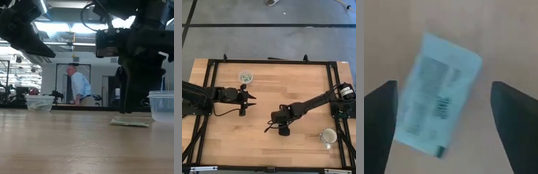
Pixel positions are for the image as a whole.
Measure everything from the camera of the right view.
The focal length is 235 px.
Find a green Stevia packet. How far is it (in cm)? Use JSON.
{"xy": [436, 101], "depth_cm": 12.5}
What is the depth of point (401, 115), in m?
0.127
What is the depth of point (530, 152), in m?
0.075
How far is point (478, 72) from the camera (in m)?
0.125
